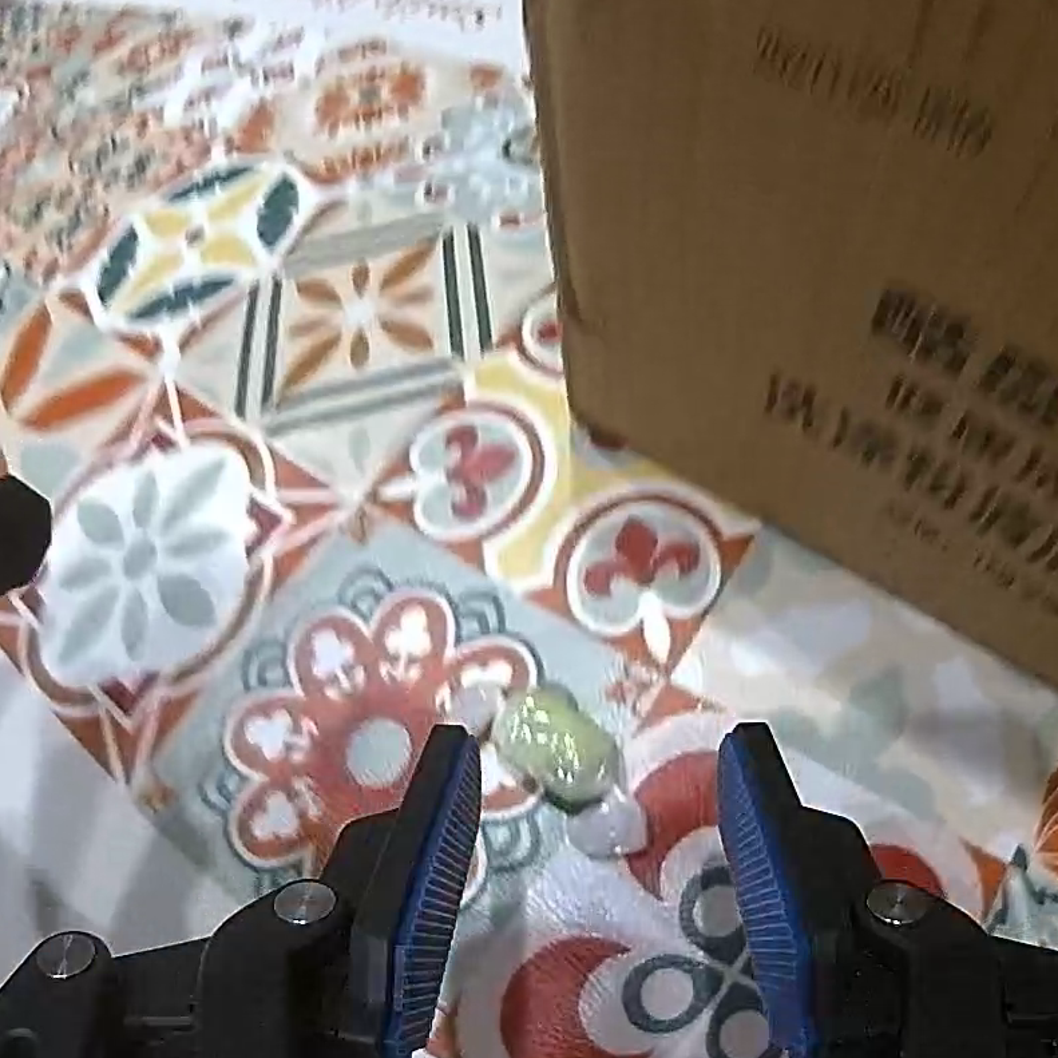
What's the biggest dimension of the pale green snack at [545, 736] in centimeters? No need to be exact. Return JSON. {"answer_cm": 3}
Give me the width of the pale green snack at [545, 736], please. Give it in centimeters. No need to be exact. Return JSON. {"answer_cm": 2}
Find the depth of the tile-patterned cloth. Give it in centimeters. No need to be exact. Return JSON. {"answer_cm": 25}
